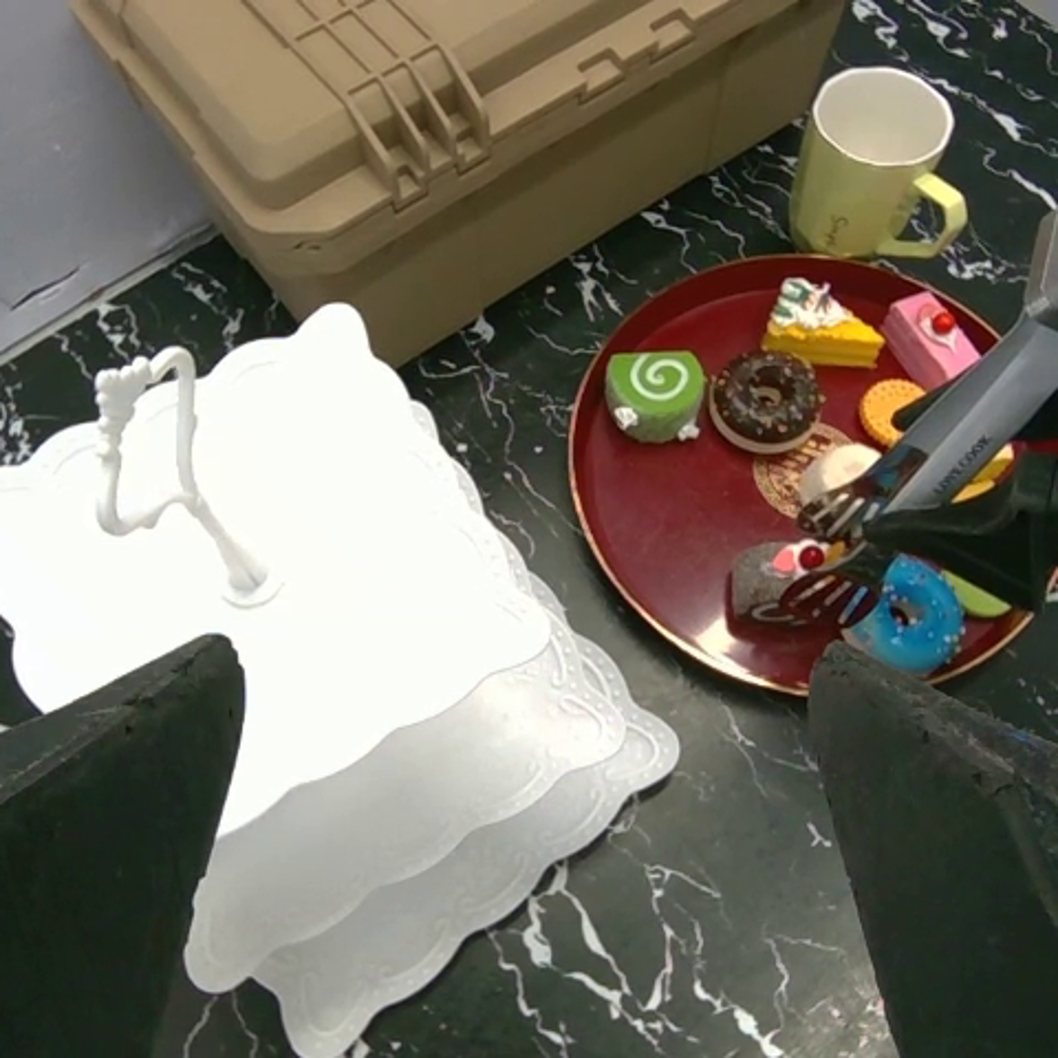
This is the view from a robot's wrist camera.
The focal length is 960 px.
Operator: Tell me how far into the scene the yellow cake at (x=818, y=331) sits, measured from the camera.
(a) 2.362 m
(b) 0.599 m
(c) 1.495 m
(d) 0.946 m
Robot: b
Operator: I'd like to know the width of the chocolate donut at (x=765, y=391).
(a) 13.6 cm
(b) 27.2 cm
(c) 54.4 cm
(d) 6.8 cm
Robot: d
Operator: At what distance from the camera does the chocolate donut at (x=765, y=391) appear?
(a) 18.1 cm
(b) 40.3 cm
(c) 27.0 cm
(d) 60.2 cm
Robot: d
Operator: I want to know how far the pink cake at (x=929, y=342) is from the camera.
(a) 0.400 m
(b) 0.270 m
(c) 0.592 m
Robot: c
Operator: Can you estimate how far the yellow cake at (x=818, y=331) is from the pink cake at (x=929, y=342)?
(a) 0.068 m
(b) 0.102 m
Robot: a
